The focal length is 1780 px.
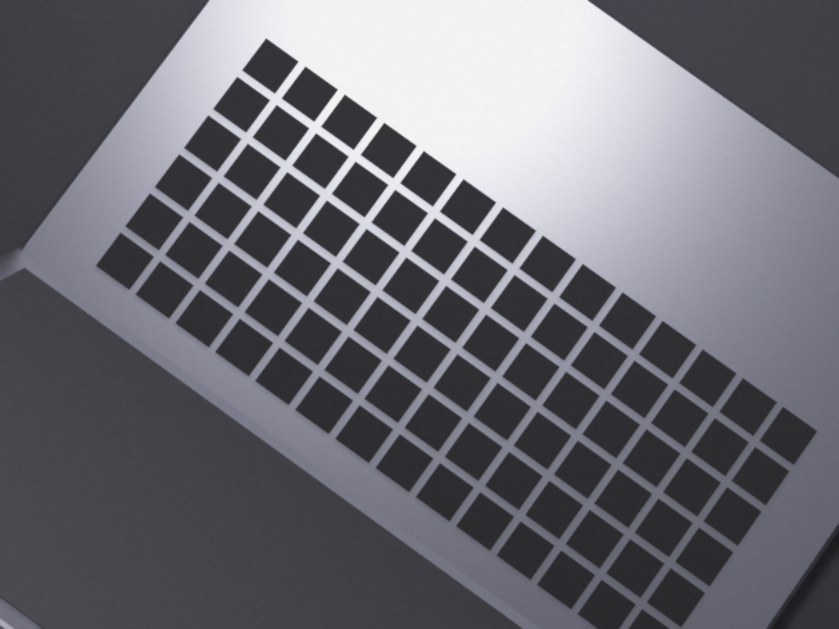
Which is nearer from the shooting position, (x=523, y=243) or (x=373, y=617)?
(x=373, y=617)

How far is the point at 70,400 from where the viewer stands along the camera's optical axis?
619 mm

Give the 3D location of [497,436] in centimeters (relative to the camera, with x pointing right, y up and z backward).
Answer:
(3.0, -4.7, -68.6)

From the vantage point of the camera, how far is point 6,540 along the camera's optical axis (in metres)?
0.532

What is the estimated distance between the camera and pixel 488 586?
680 mm

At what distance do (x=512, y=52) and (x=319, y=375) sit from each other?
148mm

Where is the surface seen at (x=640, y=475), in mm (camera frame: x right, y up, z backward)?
(85, -62, -685)

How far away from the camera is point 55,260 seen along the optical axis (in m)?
0.689

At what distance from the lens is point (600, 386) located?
2.256ft

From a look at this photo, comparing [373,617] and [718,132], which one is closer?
[373,617]

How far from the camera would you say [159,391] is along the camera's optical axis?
66.0cm

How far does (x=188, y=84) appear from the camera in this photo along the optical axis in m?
0.696

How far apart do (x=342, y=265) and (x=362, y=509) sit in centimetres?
9.4

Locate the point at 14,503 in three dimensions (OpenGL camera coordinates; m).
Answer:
(-0.125, -0.058, -0.550)

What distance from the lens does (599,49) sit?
701 millimetres

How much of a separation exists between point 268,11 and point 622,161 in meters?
0.151

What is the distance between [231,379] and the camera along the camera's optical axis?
2.250ft

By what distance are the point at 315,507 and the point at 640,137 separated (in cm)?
19.3

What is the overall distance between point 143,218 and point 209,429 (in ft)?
0.297

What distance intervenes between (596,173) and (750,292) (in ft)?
0.249
